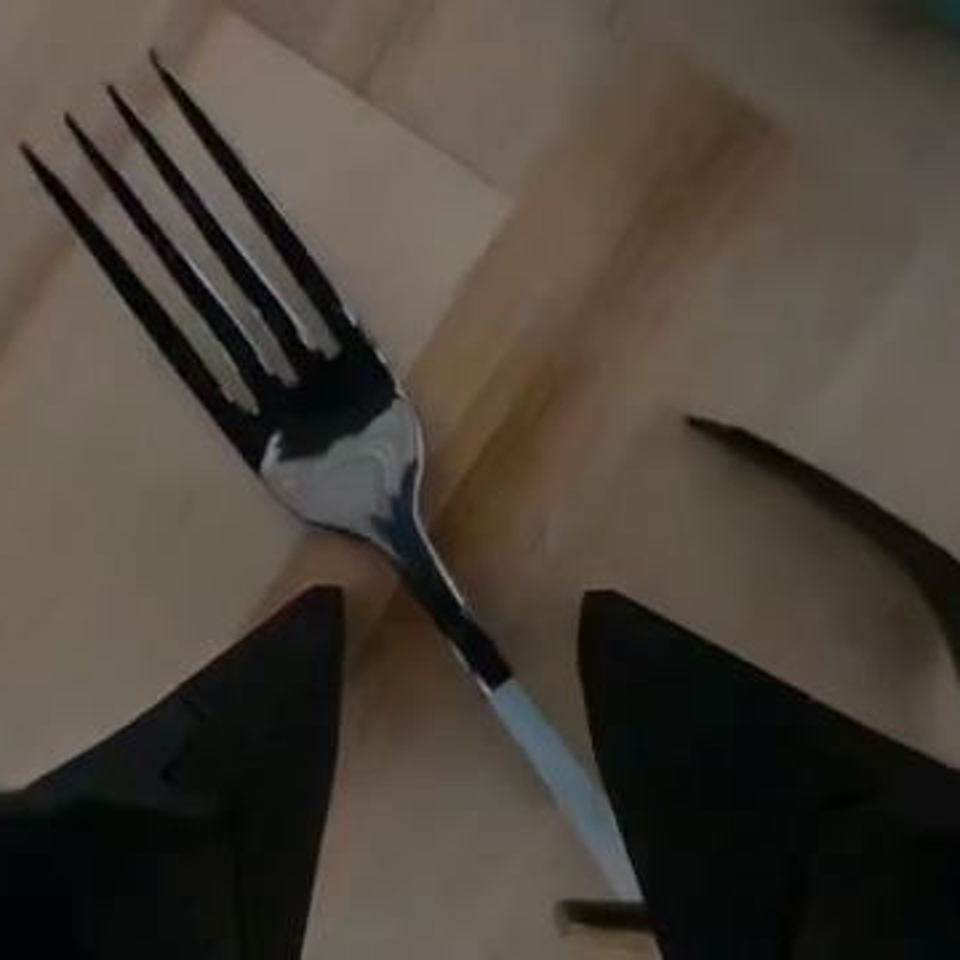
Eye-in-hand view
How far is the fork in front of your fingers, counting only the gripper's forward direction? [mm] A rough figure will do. Roughly 7mm
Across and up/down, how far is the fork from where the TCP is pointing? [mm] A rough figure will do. 19mm left / 24mm up
